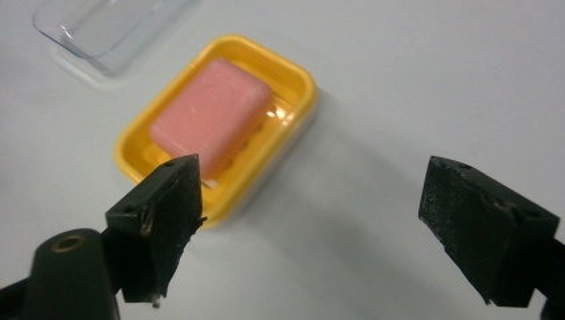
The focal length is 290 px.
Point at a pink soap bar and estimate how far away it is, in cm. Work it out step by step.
Location: (209, 116)
Opposite edges: (181, 91), (246, 141)
Apparent size = √((246 - 181)² + (141 - 91)²) = 82 px
True size ≈ 5.6 cm
Distance from the camera = focal length · true size / apparent size = 290 · 5.6 / 82 = 19.8 cm
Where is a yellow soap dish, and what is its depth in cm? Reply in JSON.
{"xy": [293, 79], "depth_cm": 20.8}
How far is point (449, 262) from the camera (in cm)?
18.4
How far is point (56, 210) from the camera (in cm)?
21.7
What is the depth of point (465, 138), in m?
0.214
